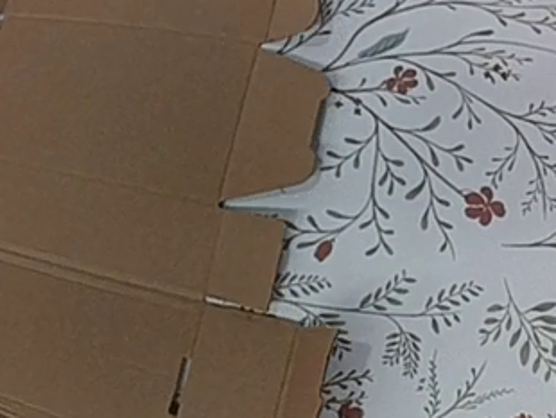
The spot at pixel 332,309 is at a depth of 290 millimetres.
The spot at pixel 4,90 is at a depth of 348 millimetres.
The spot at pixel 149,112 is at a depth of 328 millimetres.
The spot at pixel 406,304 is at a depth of 280 millimetres.
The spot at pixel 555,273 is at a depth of 262 millimetres.
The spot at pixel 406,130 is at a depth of 296 millimetres.
